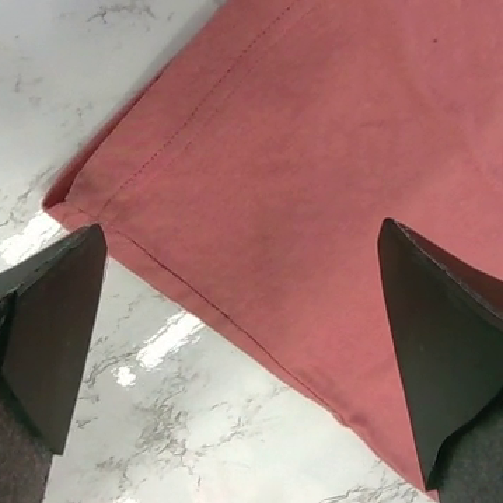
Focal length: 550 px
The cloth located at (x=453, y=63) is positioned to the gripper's right.
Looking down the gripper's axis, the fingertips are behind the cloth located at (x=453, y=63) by 91 millimeters.
